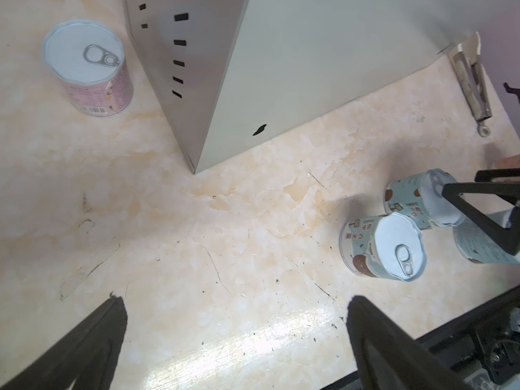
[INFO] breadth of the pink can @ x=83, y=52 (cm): 7.0
